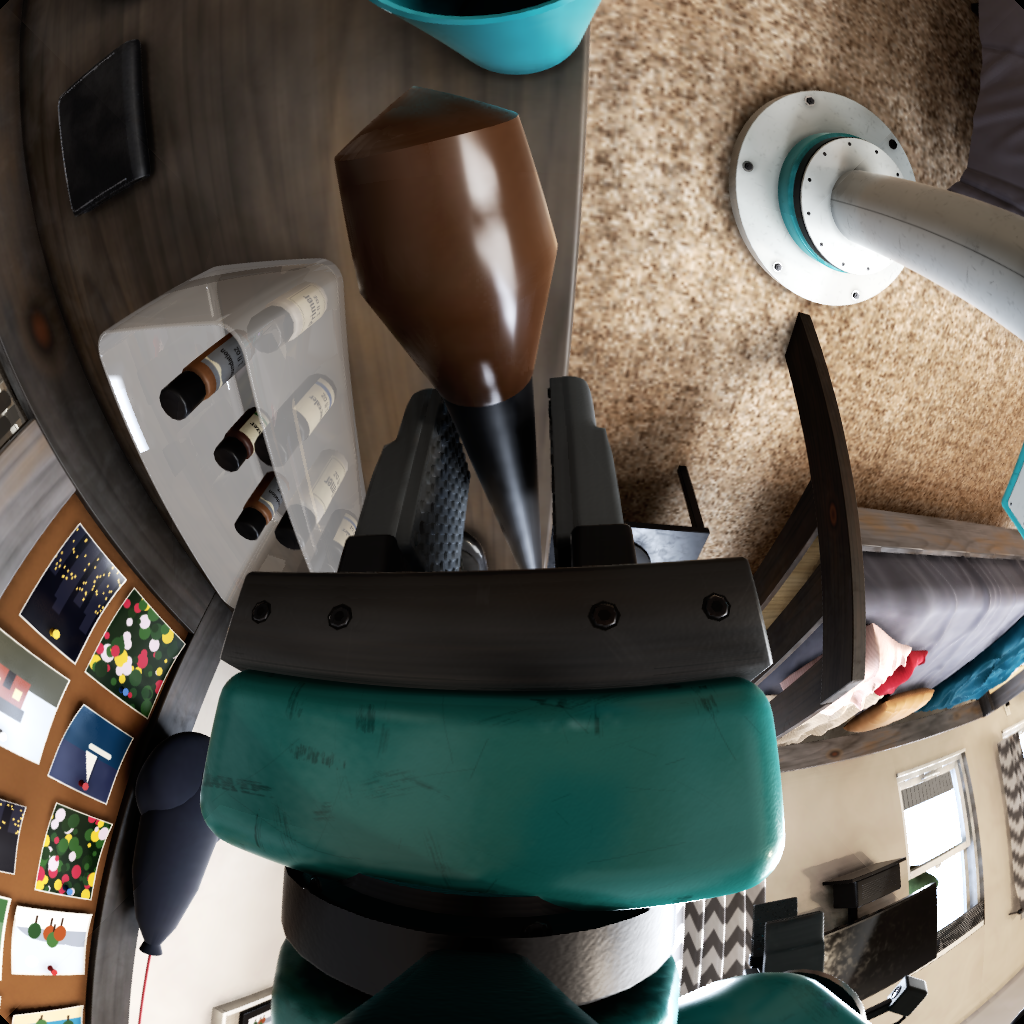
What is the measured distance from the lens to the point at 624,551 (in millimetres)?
75

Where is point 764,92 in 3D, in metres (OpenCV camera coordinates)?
(0.538, -0.894, 0.491)

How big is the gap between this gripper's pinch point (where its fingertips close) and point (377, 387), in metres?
0.178

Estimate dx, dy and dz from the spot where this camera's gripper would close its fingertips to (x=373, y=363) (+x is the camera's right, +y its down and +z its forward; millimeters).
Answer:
(-88, -72, 130)

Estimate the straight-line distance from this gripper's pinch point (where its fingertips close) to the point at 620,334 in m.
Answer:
0.987

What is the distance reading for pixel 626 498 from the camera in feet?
4.477

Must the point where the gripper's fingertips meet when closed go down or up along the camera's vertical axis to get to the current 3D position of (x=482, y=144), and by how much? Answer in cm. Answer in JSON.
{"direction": "up", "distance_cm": 2.4}

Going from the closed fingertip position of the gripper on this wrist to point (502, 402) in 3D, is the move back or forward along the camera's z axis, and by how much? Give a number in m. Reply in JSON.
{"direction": "back", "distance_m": 0.039}

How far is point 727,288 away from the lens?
0.852 metres

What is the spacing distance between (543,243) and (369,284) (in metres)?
0.029

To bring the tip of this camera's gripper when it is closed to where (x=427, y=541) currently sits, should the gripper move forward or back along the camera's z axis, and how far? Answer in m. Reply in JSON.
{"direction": "back", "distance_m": 0.034}

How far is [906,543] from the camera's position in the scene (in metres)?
0.798

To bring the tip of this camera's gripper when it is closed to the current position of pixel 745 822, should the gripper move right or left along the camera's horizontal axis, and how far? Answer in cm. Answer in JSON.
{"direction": "right", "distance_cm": 3.2}

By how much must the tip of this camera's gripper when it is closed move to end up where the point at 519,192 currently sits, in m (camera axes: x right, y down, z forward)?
(0.003, -0.022, -0.078)

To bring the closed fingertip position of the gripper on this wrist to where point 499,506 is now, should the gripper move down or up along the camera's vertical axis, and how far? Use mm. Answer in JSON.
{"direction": "down", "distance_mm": 23}

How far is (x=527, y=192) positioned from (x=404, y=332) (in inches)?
1.22

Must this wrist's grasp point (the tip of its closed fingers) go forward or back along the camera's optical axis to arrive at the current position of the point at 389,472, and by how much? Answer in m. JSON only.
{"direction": "back", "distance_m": 0.033}

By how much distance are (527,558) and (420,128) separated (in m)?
0.150

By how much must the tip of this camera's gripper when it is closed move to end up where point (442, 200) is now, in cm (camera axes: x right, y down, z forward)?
(-0.7, -1.7, -8.2)

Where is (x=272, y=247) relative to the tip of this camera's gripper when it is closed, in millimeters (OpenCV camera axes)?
(-144, -137, 73)
